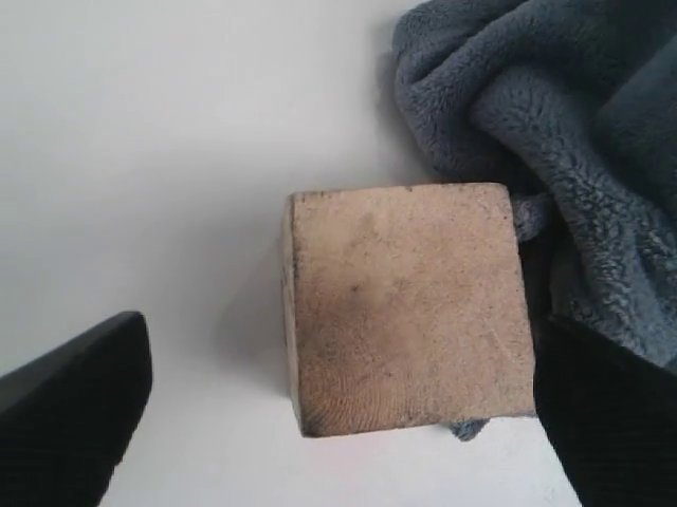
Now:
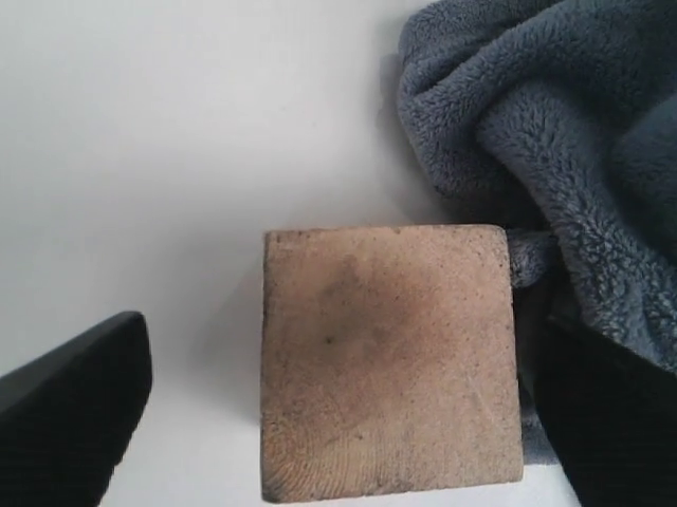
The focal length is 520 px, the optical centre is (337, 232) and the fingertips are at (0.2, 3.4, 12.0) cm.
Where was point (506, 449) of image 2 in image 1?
[523, 382]
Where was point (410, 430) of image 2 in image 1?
[435, 367]
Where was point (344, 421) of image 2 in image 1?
[374, 361]
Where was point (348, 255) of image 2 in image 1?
[367, 212]
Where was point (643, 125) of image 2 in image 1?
[620, 93]
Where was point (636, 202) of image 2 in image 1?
[621, 157]
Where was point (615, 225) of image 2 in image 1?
[604, 176]
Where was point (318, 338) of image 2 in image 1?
[345, 287]
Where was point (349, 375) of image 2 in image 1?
[375, 319]
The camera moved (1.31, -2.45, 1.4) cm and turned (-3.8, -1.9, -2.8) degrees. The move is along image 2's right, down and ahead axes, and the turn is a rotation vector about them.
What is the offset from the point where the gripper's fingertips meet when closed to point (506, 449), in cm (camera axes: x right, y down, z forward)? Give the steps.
Match in image 1: (523, 382)
Lens distortion: small
With the camera's turn undone = (523, 382) rotated by (3.8, 1.9, 2.8) degrees = (533, 356)
Shift in y = 356 - 449 = -93 px
Pixels from centre = 356 - 232 = 124 px
Depth = (focal length · move down - pixels from centre · move ahead) / shift = (520 · (-2.45) - 124 · 1.4) / (-93) = (-1274 - 173.6) / (-93) = -1447.6 / (-93) = 15.6 cm
Right of the camera = (x - centre x) · depth / focal length = (506 - 337) · 15.6 / 520 = 5.1 cm
Down from the camera = (y - centre y) · depth / focal length = (449 - 232) · 15.6 / 520 = 6.5 cm
Offset = (right, down, depth) - fingertips = (5.1, 6.5, 15.6) - (0.2, 3.4, 12.0) = (4.9, 3.1, 3.6) cm
Would the fingertips close on that exact spot? no
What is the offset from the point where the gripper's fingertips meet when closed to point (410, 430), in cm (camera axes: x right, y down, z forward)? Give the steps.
Match in image 1: (435, 367)
Lens distortion: small
With the camera's turn undone = (435, 367) rotated by (3.8, 1.9, 2.8) degrees = (446, 336)
Shift in y = 336 - 430 = -94 px
Pixels from centre = 336 - 232 = 104 px
Depth = (focal length · move down - pixels from centre · move ahead) / shift = (520 · (-2.45) - 104 · 1.4) / (-94) = (-1274 - 145.6) / (-94) = -1419.6 / (-94) = 15.1 cm
Right of the camera = (x - centre x) · depth / focal length = (410 - 337) · 15.1 / 520 = 2.1 cm
Down from the camera = (y - centre y) · depth / focal length = (430 - 232) · 15.1 / 520 = 5.7 cm
Offset = (right, down, depth) - fingertips = (2.1, 5.7, 15.1) - (0.2, 3.4, 12.0) = (1.9, 2.3, 3.1) cm
Would the fingertips close on that exact spot? no
